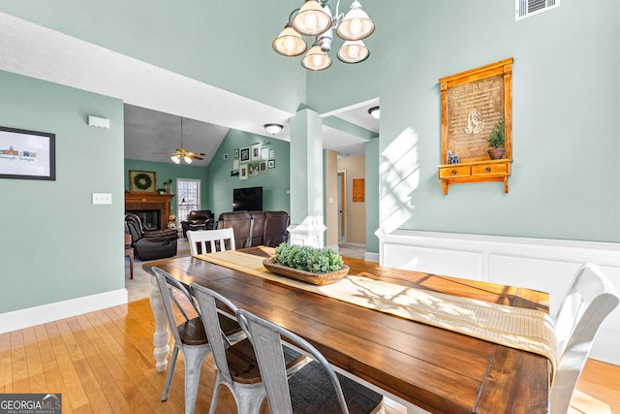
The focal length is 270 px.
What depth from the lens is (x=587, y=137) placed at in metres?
1.99

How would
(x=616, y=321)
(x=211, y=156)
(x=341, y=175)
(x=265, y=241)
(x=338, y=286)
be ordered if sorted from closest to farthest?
(x=338, y=286) → (x=616, y=321) → (x=265, y=241) → (x=341, y=175) → (x=211, y=156)

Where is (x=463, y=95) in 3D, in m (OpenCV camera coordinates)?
(1.40, -1.01, 2.48)

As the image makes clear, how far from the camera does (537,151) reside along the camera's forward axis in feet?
7.11

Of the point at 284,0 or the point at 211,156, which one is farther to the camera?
the point at 211,156

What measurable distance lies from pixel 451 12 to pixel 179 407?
3772mm

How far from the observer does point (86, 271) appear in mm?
2900

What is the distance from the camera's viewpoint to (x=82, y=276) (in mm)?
2879

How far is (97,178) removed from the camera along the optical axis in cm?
296

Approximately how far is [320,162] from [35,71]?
9.71 feet

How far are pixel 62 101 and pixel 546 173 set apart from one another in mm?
4452

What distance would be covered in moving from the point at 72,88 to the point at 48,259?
1.73 m

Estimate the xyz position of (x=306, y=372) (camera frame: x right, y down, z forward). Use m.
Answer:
(-0.01, 0.70, 1.16)

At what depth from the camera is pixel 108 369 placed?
1.90 metres

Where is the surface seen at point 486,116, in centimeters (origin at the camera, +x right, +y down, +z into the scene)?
(154, -78, 238)

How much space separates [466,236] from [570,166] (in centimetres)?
89

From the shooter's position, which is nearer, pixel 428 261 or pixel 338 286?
pixel 338 286

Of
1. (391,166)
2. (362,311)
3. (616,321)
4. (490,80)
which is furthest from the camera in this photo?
(391,166)

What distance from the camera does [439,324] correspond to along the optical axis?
97 centimetres

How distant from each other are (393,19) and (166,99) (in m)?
2.65

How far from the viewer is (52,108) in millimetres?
2689

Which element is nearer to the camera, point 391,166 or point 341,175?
point 391,166

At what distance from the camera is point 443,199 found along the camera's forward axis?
2646mm
